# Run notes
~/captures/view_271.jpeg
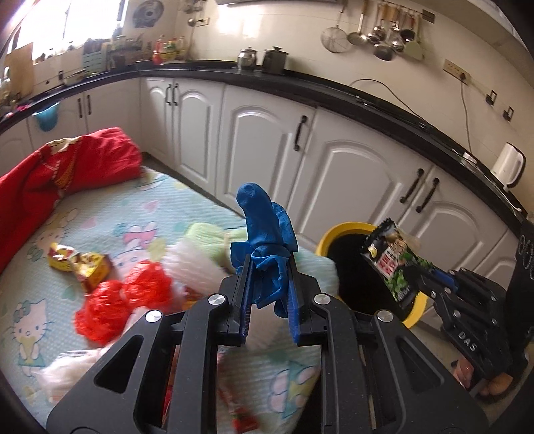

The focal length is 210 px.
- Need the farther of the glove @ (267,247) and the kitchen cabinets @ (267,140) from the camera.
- the kitchen cabinets
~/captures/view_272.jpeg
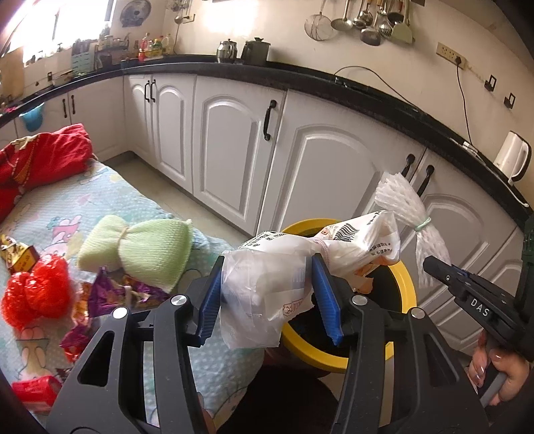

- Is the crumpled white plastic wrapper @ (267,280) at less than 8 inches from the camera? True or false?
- true
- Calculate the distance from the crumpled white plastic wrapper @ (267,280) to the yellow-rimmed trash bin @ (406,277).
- approx. 13.0 inches
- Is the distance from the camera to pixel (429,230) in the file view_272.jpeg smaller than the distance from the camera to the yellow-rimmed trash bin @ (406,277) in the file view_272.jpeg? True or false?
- true
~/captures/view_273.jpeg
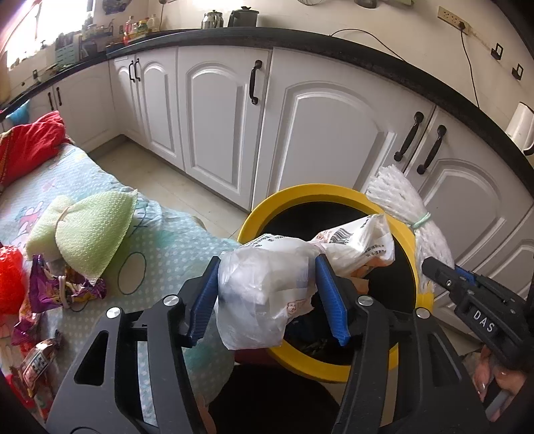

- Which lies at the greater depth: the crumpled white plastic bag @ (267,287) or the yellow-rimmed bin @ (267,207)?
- the yellow-rimmed bin
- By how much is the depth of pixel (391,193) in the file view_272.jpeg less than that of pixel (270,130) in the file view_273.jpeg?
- 13.4 inches
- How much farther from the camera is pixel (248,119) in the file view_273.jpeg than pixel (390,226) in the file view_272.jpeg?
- 16.4 inches
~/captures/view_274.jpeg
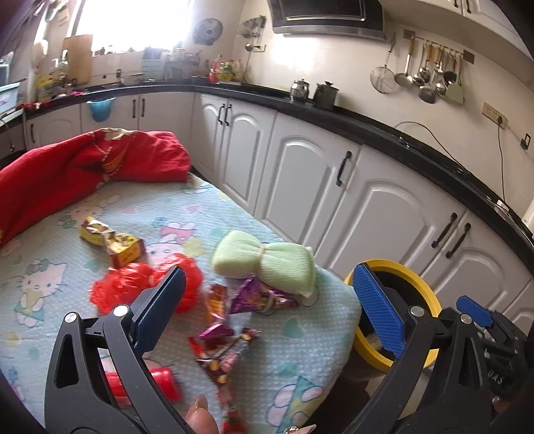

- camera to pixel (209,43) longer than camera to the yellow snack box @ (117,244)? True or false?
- true
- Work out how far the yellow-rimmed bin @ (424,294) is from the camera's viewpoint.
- approx. 13.7 inches
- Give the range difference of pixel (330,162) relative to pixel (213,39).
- approx. -28.1 inches
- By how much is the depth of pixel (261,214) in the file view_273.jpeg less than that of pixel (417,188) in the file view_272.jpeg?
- 6.0 inches
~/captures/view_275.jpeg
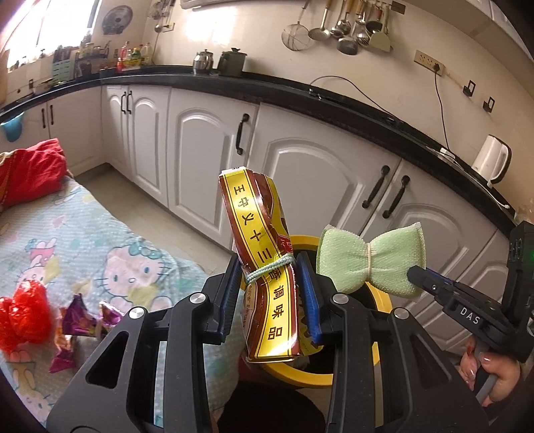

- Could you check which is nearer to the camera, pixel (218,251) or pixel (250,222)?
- pixel (250,222)
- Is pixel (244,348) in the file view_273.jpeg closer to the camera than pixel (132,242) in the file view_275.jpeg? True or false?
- true
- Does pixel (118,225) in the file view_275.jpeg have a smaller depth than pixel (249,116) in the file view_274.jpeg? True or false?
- true
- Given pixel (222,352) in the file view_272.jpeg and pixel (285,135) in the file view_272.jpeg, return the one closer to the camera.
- pixel (222,352) in the file view_272.jpeg
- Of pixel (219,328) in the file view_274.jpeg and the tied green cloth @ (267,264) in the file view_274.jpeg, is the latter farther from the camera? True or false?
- true
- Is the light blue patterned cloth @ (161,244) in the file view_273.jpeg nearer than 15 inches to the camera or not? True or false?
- true
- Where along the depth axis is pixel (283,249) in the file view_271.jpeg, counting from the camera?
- approx. 4.7 inches
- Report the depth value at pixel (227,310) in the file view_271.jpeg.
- approx. 3.0 inches
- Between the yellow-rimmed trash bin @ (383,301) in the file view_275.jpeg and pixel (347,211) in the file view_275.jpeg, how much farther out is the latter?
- approx. 9.2 inches
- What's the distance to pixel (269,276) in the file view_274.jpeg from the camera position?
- approx. 9.1 inches
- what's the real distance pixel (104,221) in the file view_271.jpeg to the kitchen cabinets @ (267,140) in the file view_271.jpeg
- approx. 23.8 inches
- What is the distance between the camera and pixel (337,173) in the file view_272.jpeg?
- approx. 20.9 inches
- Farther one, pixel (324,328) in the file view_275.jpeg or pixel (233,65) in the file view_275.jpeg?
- pixel (233,65) in the file view_275.jpeg
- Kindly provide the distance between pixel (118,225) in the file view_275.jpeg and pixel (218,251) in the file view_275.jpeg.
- approx. 28.8 inches
